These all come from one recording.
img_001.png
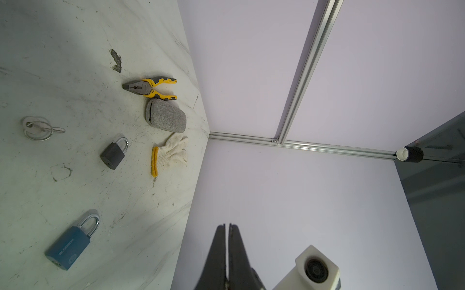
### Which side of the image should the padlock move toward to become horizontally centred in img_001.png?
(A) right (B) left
A

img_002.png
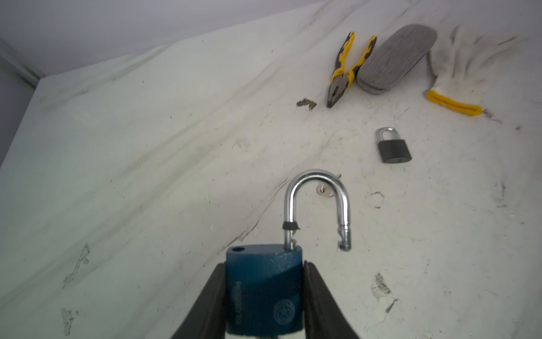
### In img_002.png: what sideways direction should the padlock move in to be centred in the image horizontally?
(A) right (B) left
B

